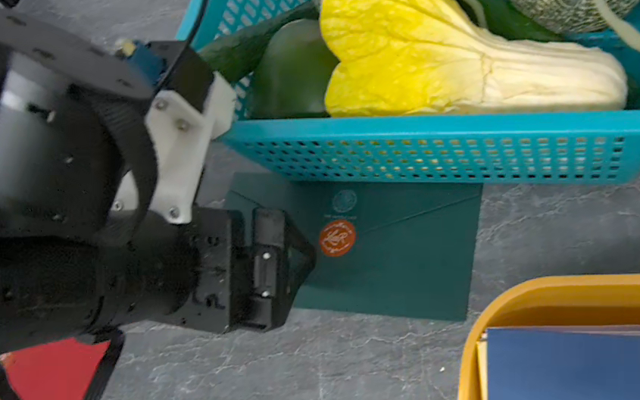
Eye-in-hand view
The depth of point (x=199, y=12) is 417 mm.
From the viewpoint of this photo, point (x=581, y=312) is 250 mm away.
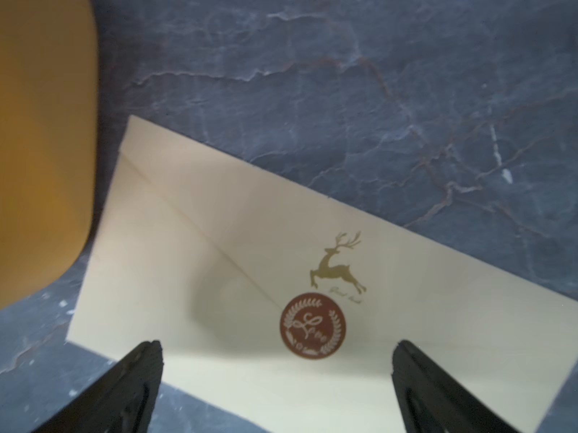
The depth of point (x=541, y=127) is 105 mm.
From the viewpoint of this photo, point (x=112, y=323) is 116 mm away.
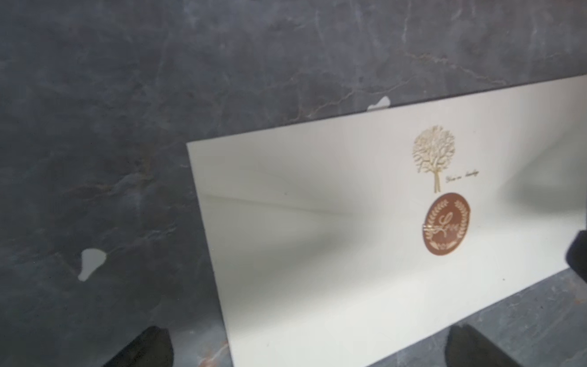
The depth of point (x=220, y=329) is 120 mm.
From the viewpoint of this photo, point (x=365, y=337) is 144 mm away.
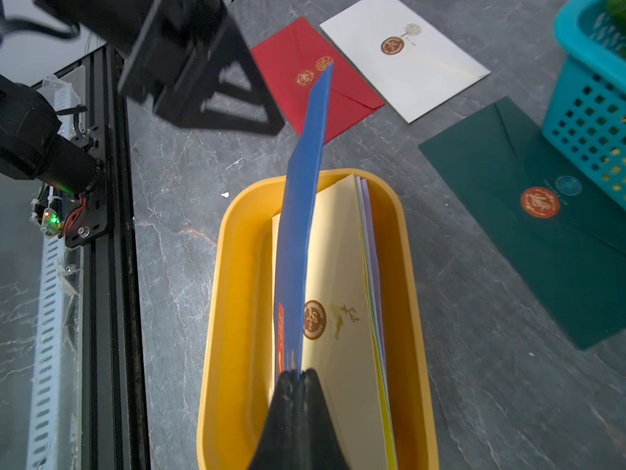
The depth of point (x=560, y=346) is 226 mm.
From the viewpoint of this photo, point (x=427, y=333) is 246 mm away.
